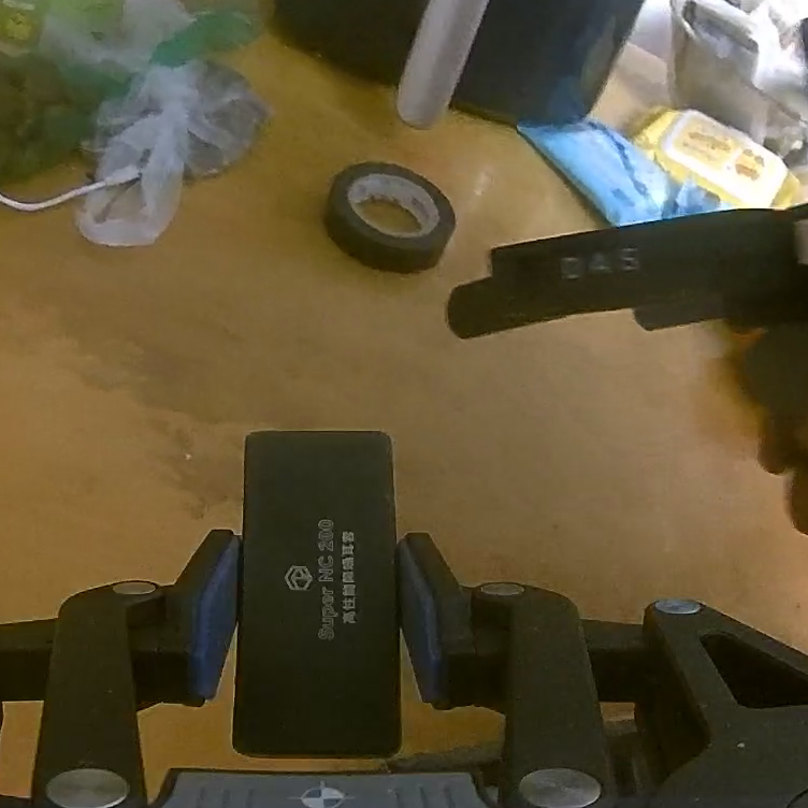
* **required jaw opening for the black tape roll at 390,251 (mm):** 70
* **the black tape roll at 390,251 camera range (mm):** 417
